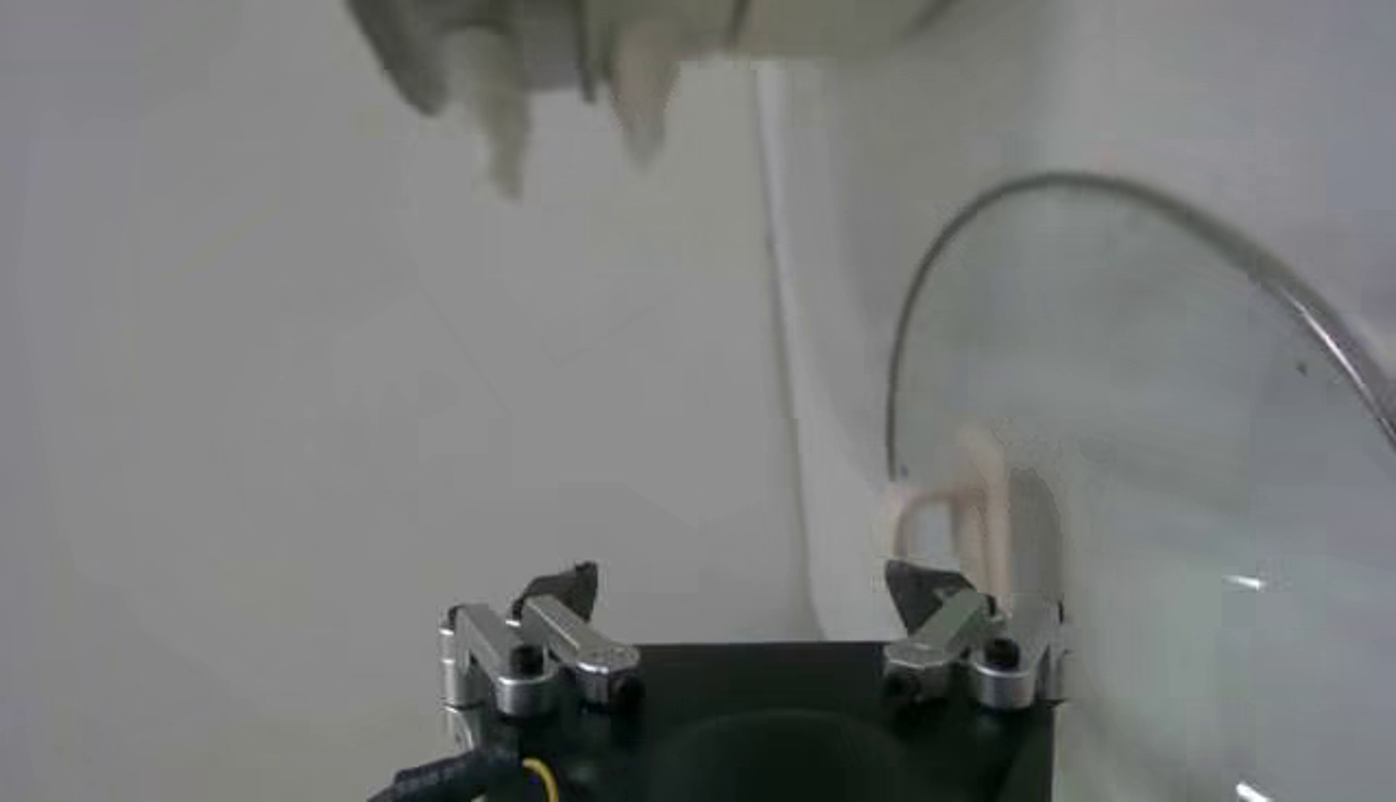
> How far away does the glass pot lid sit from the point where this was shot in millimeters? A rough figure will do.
203mm
